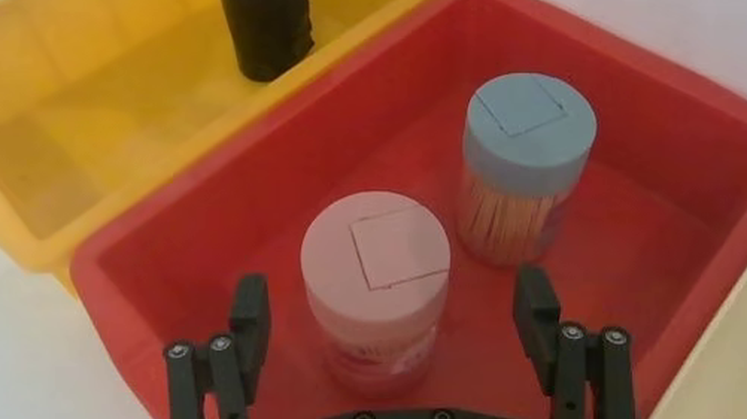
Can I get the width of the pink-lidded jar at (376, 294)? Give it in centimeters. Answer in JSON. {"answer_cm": 4.5}
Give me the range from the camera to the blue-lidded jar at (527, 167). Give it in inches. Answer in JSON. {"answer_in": 8.4}
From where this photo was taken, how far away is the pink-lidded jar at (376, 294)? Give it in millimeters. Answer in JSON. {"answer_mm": 181}
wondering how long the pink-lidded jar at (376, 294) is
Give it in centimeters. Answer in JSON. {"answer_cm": 6.9}
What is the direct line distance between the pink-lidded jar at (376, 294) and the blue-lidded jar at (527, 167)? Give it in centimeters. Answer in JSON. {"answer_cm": 7.5}
